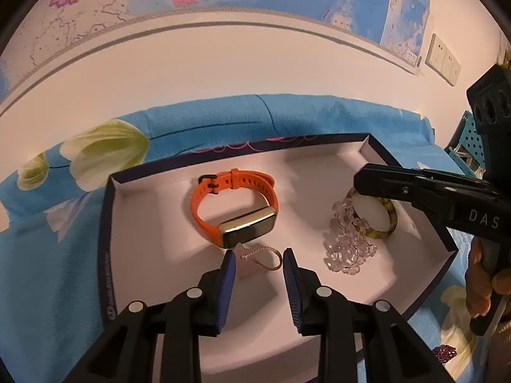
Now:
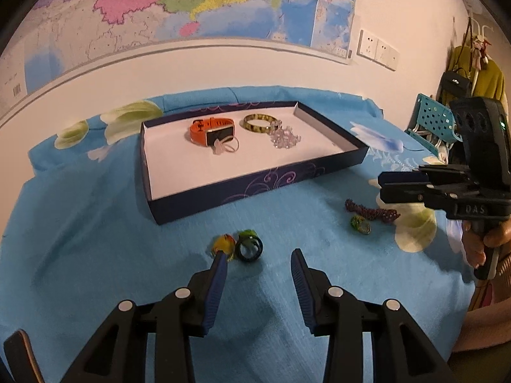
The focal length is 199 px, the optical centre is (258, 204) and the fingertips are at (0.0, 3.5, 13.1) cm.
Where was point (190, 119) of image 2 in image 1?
[195, 169]
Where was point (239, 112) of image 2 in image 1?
[282, 155]
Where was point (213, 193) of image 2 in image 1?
out of view
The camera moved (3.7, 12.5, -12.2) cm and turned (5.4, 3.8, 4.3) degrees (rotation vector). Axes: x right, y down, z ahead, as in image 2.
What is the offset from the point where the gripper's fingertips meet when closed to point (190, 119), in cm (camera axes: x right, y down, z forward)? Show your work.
Same point in image 1: (195, 169)
Lens distortion: too large to triangulate
Depth ~ 28.3 cm
Right of the camera ~ -10.7 cm
Down from the camera ~ -13.5 cm
From the fingertips = (right, down, depth) - fingertips = (-10.7, -13.5, 28.3) - (0.0, 3.5, 13.1) = (-10.7, -17.0, 15.2) cm
Would the fingertips close on that exact spot? no
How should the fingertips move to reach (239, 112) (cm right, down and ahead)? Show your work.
Same point in image 1: (282, 155)
Lens distortion: too large to triangulate
Depth ~ 31.6 cm
Right of the camera ~ -3.2 cm
Down from the camera ~ -15.8 cm
From the fingertips = (right, down, depth) - fingertips = (-3.2, -15.8, 31.6) - (0.0, 3.5, 13.1) = (-3.2, -19.3, 18.5) cm
Would the fingertips close on that exact spot? no
